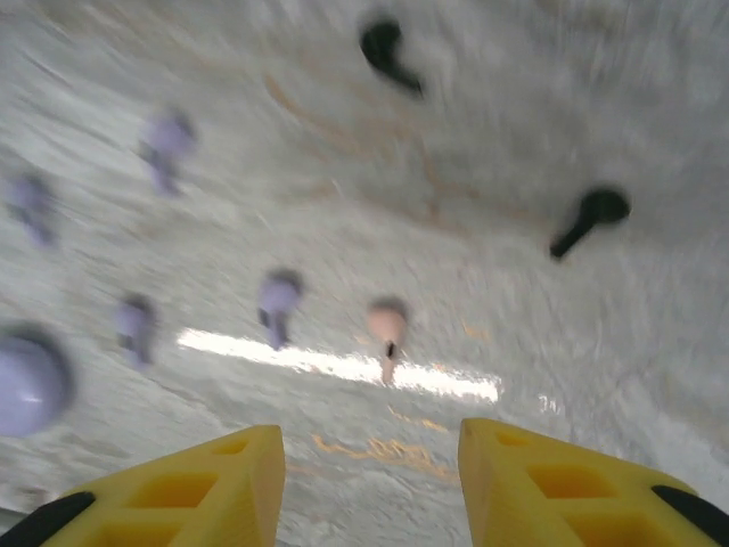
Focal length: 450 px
(1) After rotating the image a quarter turn to the right, would the loose pink earbud seen at x=388, y=325 sit below or above the lavender disc?
Solution: Below.
(2) If you faced the camera, which of your ears, right or left, would be nearer to the lavender disc?
Solution: Right.
